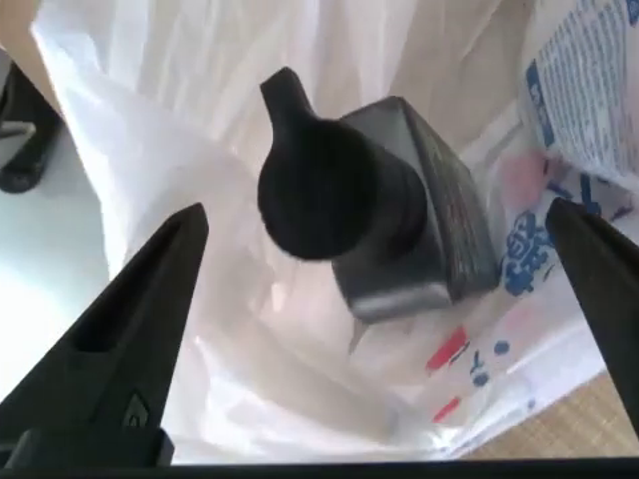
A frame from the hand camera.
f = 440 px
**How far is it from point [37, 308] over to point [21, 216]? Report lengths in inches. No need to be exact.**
13 inches.

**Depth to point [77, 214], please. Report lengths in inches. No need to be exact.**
56 inches.

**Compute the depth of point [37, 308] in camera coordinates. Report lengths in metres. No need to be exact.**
1.45 metres.

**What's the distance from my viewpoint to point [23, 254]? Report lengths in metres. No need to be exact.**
1.52 metres.

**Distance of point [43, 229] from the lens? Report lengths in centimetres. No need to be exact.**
149 centimetres.

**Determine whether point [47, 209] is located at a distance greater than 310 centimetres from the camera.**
No.

